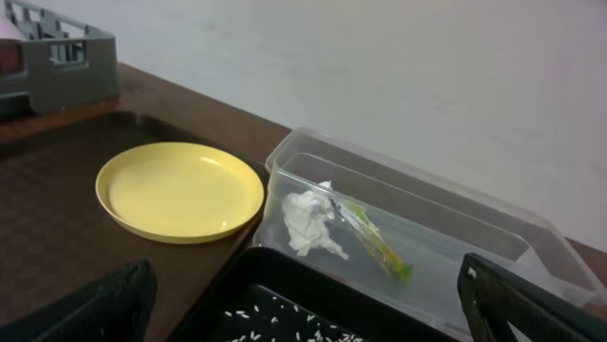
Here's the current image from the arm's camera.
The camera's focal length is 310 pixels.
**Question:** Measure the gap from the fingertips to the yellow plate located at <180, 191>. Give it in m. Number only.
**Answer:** 0.313

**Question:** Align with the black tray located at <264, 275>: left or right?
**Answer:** left

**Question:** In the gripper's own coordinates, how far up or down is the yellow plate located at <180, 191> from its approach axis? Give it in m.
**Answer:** 0.107 down

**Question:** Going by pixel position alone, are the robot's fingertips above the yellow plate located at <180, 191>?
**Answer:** no

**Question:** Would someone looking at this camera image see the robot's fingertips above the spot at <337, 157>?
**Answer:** no

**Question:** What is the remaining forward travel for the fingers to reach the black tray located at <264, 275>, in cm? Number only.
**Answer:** 14.9

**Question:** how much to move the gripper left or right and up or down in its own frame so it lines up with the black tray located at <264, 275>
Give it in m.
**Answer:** 0.035 left, 0.139 down

